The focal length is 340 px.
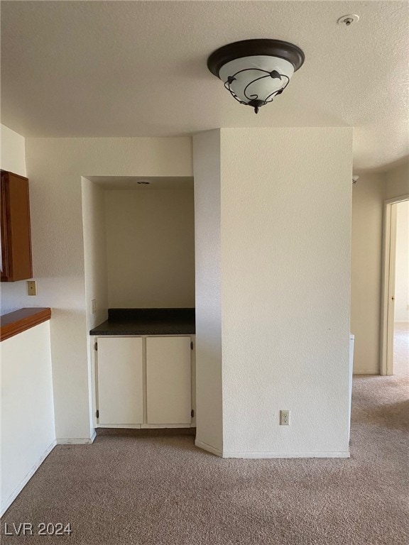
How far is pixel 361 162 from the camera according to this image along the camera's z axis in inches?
133

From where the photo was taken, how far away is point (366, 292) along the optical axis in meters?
4.04

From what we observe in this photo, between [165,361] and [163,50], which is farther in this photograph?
[165,361]

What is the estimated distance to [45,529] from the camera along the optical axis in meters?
1.84

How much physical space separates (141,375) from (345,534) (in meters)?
1.65

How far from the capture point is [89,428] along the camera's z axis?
8.75ft

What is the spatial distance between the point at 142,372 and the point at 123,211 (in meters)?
1.47

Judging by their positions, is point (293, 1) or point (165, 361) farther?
point (165, 361)

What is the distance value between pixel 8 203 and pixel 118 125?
882mm

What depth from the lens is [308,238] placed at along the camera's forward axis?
2367 mm

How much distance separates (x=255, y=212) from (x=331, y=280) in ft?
2.32

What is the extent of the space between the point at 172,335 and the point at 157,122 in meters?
1.55

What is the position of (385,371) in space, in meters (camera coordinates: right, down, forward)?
(2.12, 1.16, 4.02)

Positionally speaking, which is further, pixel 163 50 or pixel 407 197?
pixel 407 197

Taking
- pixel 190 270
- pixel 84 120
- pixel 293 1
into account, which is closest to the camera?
pixel 293 1

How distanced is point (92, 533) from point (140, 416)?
3.20 feet

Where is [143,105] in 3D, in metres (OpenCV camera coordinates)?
(-0.34, -0.93, 1.92)

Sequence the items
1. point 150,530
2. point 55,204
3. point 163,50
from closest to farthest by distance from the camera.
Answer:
point 163,50 < point 150,530 < point 55,204

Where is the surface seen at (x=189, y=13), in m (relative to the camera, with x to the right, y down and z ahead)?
(-0.05, -0.89, 1.18)

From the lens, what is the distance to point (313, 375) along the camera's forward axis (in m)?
2.42

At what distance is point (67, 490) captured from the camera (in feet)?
7.00

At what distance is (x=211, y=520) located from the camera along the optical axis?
188cm

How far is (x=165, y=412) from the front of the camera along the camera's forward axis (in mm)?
2752
